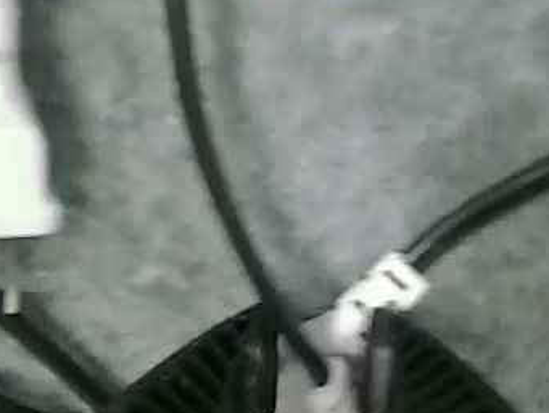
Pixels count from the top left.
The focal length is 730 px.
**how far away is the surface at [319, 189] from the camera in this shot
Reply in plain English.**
From the viewpoint of this photo, the surface at [319, 189] is 0.14 m away.

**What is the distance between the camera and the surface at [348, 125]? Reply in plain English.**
The distance between the lens and the surface at [348, 125] is 0.13 m.

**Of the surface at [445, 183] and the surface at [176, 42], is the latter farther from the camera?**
nope

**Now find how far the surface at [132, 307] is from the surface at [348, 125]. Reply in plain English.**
The estimated distance from the surface at [132, 307] to the surface at [348, 125] is 0.05 m.

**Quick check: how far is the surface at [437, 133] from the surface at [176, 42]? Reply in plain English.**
The straight-line distance between the surface at [437, 133] and the surface at [176, 42] is 0.05 m.

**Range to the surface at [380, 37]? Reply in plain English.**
From the viewpoint of this photo, the surface at [380, 37] is 0.13 m away.

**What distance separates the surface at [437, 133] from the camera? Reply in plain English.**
Measured from the camera, the surface at [437, 133] is 0.13 m away.

